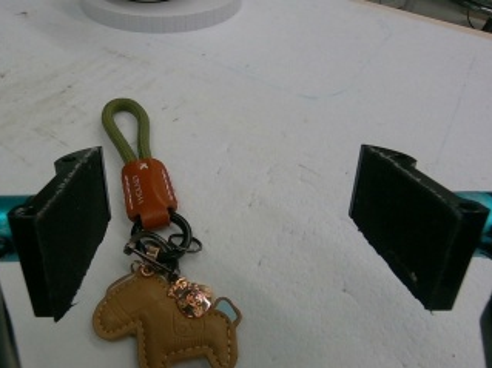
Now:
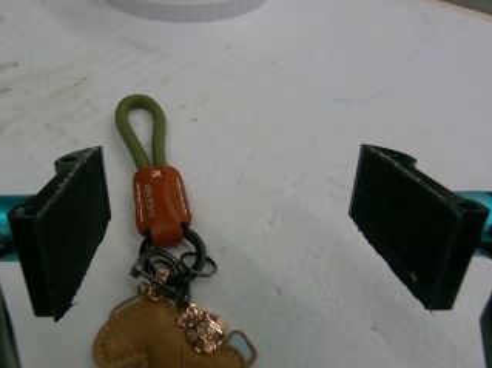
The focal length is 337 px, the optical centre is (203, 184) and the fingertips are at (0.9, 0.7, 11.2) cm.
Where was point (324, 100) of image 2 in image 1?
[294, 98]
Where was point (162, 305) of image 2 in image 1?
[154, 280]
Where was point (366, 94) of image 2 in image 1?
[331, 91]
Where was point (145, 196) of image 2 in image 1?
[134, 186]
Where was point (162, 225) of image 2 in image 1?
[151, 211]
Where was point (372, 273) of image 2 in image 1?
[342, 244]
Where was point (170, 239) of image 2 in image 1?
[158, 223]
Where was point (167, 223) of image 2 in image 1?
[155, 209]
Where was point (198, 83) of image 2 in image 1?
[177, 87]
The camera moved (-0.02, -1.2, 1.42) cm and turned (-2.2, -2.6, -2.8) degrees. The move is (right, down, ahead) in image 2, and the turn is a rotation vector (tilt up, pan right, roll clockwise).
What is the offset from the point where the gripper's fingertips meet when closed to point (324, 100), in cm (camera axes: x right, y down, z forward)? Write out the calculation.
In image 1: (294, 98)
Lens distortion: small
Without the rotation = (294, 98) rotated by (2.2, 2.6, 2.8) degrees = (316, 88)
Disparity in y = 88 − 100 = -12 px
Pixels from centre = 88 − 184 = -96 px
Depth = (focal length × move down − pixels from centre × move ahead) / disparity = (337 × (-1.2) − (-96) × 1.42) / (-12) = (-404.4 − (-136.32)) / (-12) = -268.08 / (-12) = 22.3 cm
Right of the camera = (x − centre x) × depth / focal length = (324 − 203) × 22.3 / 337 = 8.0 cm
Down from the camera = (y − centre y) × depth / focal length = (100 − 184) × 22.3 / 337 = -5.6 cm
Offset = (right, down, depth) − fingertips = (8.0, -5.6, 22.3) − (0.9, 0.7, 11.2) = (7.1, -6.3, 11.1) cm
Between the fingers? no
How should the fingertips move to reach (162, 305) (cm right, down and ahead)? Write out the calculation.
In image 1: (154, 280)
Lens distortion: small
Without the rotation = (154, 280) rotated by (2.2, 2.6, 2.8) degrees = (166, 264)
Disparity in y = 264 − 305 = -41 px
Pixels from centre = 264 − 184 = 80 px
Depth = (focal length × move down − pixels from centre × move ahead) / disparity = (337 × (-1.2) − 80 × 1.42) / (-41) = (-404.4 − 113.6) / (-41) = -518 / (-41) = 12.6 cm
Right of the camera = (x − centre x) × depth / focal length = (162 − 203) × 12.6 / 337 = -1.5 cm
Down from the camera = (y − centre y) × depth / focal length = (305 − 184) × 12.6 / 337 = 4.5 cm
Offset = (right, down, depth) − fingertips = (-1.5, 4.5, 12.6) − (0.9, 0.7, 11.2) = (-2.4, 3.8, 1.4) cm
Between the fingers? no
